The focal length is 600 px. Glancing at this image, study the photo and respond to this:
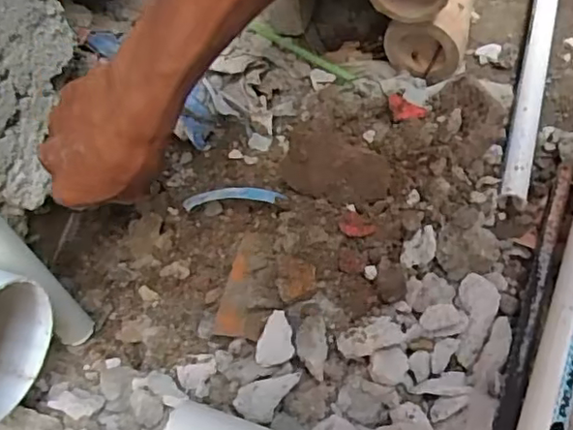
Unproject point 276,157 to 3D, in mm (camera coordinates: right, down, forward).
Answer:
(-9, -50, 522)

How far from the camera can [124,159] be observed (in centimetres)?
37.0

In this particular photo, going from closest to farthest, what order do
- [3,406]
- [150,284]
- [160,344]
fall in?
[3,406] → [160,344] → [150,284]

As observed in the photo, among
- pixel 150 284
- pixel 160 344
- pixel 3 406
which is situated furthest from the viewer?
pixel 150 284

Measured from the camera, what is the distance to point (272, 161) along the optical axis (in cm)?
52.4

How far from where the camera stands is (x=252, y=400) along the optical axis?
1.254ft

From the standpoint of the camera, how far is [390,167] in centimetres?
48.0

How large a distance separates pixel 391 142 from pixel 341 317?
155 millimetres

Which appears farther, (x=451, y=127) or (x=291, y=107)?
(x=291, y=107)

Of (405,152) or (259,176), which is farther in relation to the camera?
(259,176)

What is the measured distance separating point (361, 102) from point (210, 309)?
0.726 ft

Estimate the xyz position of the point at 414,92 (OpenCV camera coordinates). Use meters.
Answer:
(0.113, -0.108, 0.534)

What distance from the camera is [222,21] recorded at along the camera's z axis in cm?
31.0

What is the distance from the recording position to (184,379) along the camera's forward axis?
42.3cm

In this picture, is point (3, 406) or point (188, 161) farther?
point (188, 161)

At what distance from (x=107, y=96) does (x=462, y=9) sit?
1.103ft

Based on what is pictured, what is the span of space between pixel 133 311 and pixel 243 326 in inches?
4.18

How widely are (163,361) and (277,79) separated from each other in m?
0.271

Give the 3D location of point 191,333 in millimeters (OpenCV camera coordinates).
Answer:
(-73, 91, 465)

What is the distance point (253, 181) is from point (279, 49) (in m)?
0.135

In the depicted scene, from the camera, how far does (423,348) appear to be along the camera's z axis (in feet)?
1.351

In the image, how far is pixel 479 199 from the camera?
46.6 centimetres

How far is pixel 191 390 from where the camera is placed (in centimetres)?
41.9
